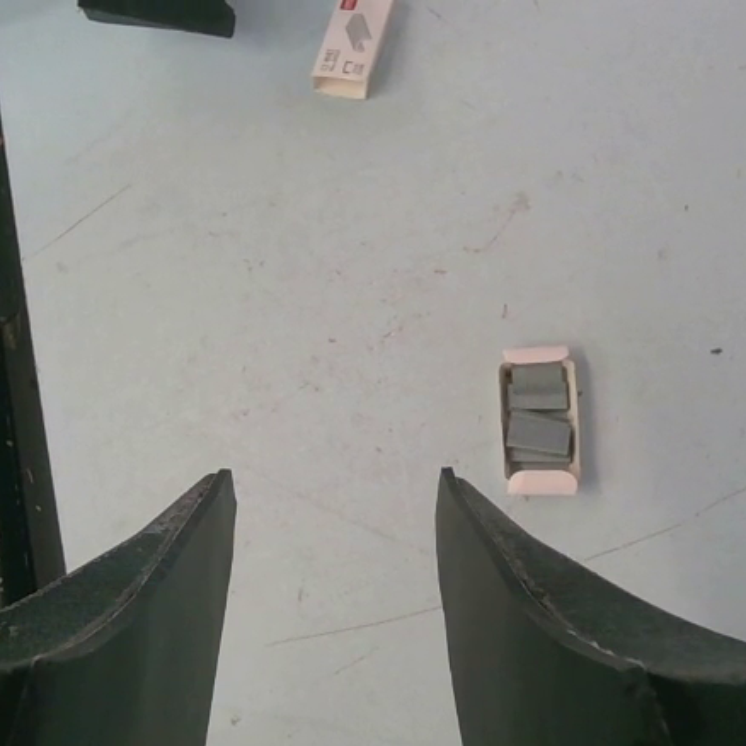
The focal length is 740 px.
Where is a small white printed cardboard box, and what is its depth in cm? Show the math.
Location: (346, 60)
Opposite edges: (325, 37), (378, 52)
Apparent size = sqrt((378 - 325)^2 + (52 - 37)^2) = 55 px
Actual size: about 3.0 cm
Distance from the camera = focal length * actual size / apparent size = 740 * 3.0 / 55 = 40.4 cm
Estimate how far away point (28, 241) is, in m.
0.414
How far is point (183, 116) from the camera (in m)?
0.412
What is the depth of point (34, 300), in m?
0.404
